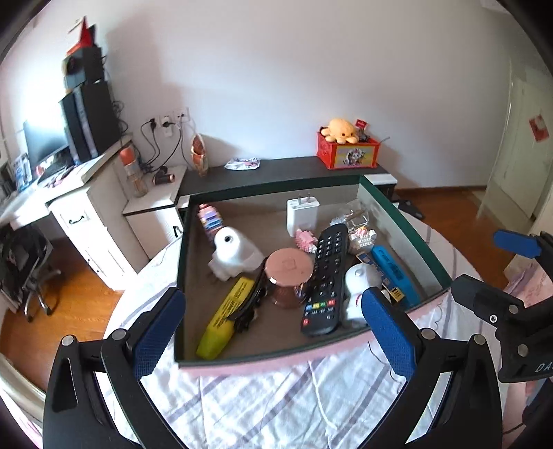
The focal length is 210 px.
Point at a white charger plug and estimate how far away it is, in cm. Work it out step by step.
Position in the image: (302, 216)
Edges: (303, 197), (303, 230)
Span in pixels = 230 − 197 = 33 px
True span ≈ 4.5 cm
Distance = focal length × true span ÷ span in pixels = 210 × 4.5 ÷ 33 = 28.6 cm
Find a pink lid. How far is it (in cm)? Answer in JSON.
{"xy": [289, 271], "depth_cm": 19.7}
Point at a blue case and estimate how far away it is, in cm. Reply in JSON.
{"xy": [396, 273], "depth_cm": 22.6}
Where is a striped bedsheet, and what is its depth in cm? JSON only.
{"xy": [263, 408], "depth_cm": 14.2}
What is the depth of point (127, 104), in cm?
84.4
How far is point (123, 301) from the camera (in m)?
0.23
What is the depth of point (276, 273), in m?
0.20
